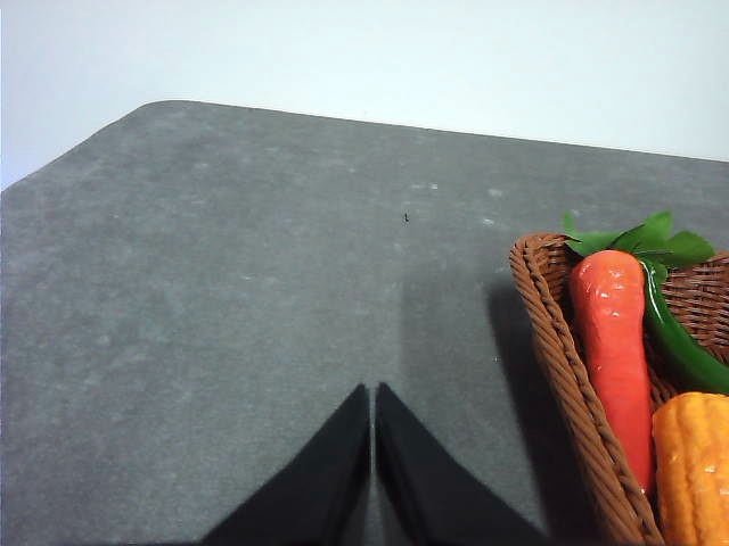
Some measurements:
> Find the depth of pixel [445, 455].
approx. 3.6 inches
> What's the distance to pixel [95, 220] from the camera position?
approx. 16.7 inches
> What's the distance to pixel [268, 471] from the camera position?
approx. 9.7 inches
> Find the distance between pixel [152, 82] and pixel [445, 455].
approx. 29.9 inches
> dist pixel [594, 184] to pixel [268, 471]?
approx. 20.4 inches
